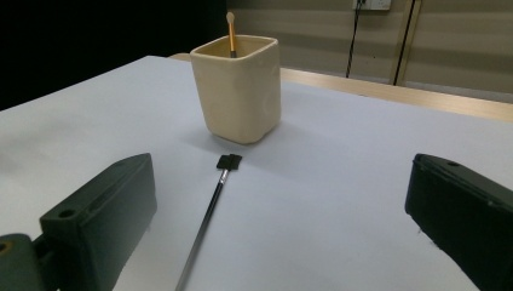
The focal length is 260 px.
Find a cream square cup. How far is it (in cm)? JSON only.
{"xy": [237, 87], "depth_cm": 27.5}
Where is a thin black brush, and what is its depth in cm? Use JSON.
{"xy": [208, 212], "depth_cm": 24.5}
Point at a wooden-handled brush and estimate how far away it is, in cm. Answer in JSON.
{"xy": [231, 33], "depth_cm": 32.9}
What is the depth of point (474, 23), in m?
1.11
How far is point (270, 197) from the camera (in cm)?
25.7
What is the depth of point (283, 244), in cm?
21.4
